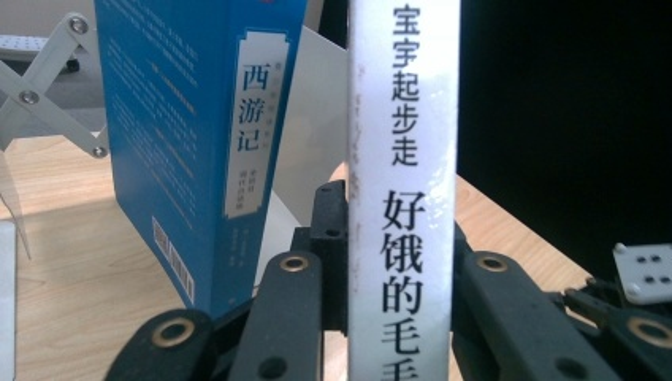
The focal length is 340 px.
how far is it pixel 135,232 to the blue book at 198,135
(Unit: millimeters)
184 mm
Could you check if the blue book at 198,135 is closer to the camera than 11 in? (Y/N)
Y
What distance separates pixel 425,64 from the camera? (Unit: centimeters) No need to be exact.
6 cm
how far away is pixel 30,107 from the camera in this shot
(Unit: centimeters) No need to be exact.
23 cm
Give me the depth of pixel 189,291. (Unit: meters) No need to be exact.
0.22 m
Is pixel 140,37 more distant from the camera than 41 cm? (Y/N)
N
